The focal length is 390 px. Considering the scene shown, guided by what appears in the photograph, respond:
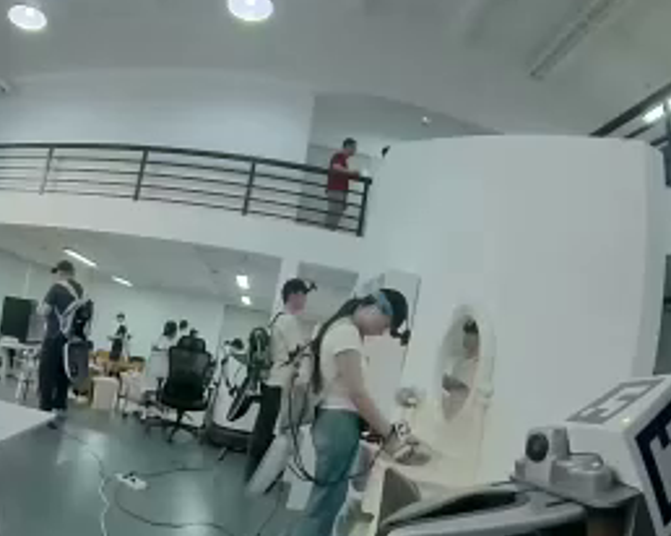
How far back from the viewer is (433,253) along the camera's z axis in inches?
124.66

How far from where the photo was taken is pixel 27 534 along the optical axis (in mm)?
1185

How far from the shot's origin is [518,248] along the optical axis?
7.007 ft

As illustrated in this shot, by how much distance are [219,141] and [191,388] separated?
11.376 ft

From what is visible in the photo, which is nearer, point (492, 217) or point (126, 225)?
point (492, 217)

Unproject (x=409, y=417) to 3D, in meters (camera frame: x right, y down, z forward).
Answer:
(0.513, 0.923, 2.501)

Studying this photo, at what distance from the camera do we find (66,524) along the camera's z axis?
1410 millimetres

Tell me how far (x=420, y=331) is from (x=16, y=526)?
2861 mm

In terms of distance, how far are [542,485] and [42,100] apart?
738.0 centimetres

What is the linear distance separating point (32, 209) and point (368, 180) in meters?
4.774

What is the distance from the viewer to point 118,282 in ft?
22.047

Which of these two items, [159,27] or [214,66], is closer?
[159,27]

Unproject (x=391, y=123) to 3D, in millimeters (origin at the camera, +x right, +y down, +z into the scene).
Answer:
(885, -2162, 6347)

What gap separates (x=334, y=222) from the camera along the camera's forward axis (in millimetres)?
5686

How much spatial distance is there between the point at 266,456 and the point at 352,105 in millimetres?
5476

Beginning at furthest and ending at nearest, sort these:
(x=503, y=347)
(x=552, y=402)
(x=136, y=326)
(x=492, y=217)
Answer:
1. (x=136, y=326)
2. (x=492, y=217)
3. (x=503, y=347)
4. (x=552, y=402)

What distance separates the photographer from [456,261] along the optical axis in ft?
9.054

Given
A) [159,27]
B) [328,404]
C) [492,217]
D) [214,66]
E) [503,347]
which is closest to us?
[328,404]

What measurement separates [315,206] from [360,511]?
14.548 feet

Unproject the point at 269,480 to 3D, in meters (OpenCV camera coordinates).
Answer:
(-0.276, 1.023, 1.729)

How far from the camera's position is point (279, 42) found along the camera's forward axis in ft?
17.291

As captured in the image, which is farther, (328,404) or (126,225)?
(126,225)

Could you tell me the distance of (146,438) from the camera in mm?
3465
